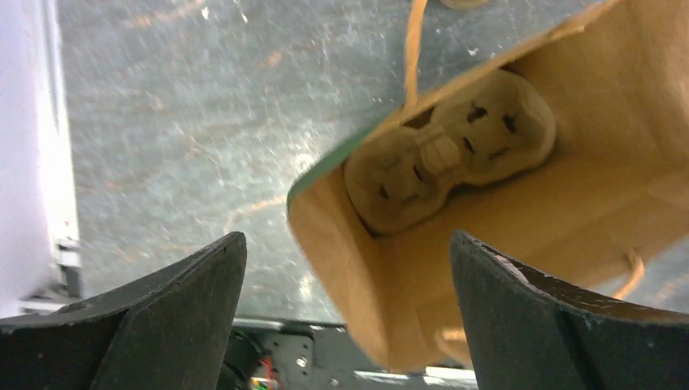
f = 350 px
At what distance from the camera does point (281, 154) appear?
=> 43.4 centimeters
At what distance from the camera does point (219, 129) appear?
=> 43.3 centimeters
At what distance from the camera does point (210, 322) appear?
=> 11.4 centimeters
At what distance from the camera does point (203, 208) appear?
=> 45.2 centimeters
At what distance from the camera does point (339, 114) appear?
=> 42.2 centimeters
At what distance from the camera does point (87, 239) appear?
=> 46.8 centimeters
